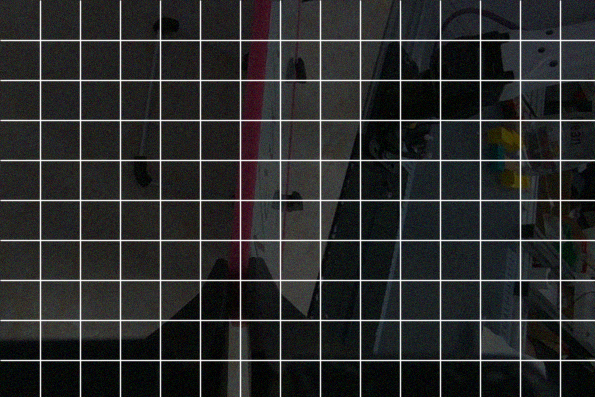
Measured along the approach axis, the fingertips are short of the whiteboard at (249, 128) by 0.030 m.
